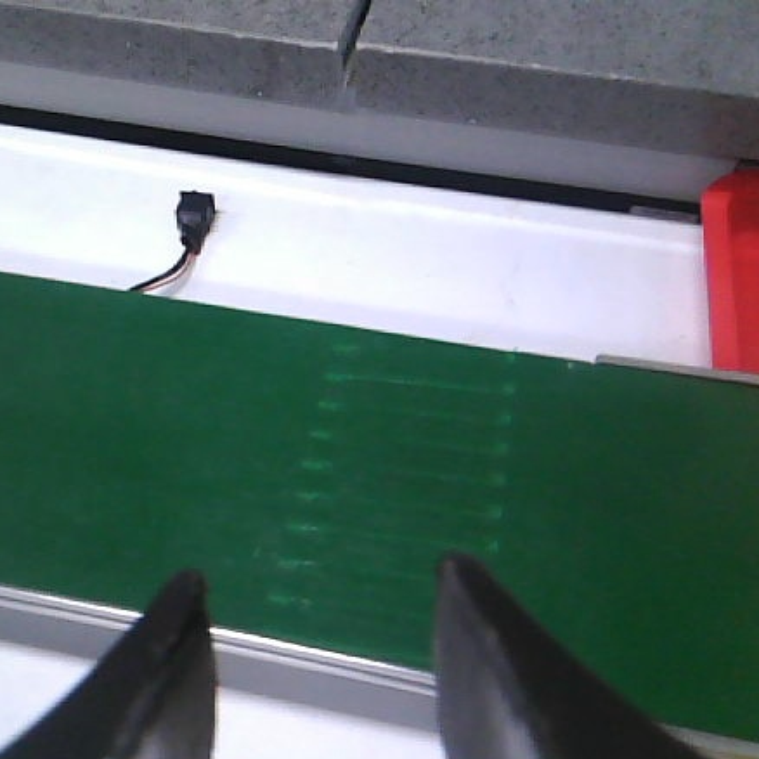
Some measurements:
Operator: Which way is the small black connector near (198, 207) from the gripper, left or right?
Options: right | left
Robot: left
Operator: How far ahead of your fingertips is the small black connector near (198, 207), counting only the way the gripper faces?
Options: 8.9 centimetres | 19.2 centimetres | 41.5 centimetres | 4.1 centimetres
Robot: 41.5 centimetres
